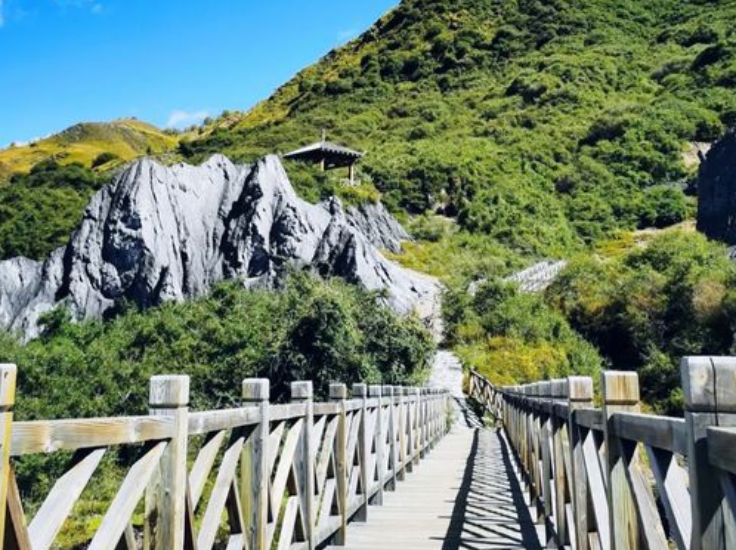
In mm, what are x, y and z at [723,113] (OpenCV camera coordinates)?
(33988, -15474, 69253)

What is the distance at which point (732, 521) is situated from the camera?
1.84m

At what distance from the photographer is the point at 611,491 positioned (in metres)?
3.01

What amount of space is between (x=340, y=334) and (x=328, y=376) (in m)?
1.21

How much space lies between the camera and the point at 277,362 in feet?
69.9

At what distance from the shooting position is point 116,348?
101 ft

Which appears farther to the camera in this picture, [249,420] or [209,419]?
[249,420]

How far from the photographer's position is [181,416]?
2.93 m

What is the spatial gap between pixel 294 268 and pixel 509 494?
26729 mm

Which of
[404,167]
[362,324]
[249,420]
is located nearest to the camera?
[249,420]

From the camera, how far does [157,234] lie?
3947 centimetres

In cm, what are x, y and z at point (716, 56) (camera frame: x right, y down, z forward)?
(3750, -2349, 7799)

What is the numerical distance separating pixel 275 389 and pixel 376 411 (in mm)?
13228

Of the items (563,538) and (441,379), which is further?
(441,379)

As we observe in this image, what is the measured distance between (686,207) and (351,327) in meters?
49.7

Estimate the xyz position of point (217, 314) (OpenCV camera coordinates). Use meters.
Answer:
(-6.76, 1.77, 32.82)

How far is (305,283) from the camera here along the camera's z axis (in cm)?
2828

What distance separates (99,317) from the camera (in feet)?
125

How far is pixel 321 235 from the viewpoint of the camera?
1604 inches

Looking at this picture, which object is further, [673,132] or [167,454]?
[673,132]

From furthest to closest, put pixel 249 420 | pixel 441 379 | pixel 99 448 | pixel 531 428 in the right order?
pixel 441 379, pixel 531 428, pixel 249 420, pixel 99 448

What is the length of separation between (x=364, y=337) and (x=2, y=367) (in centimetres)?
2066

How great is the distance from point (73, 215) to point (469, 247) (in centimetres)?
2776
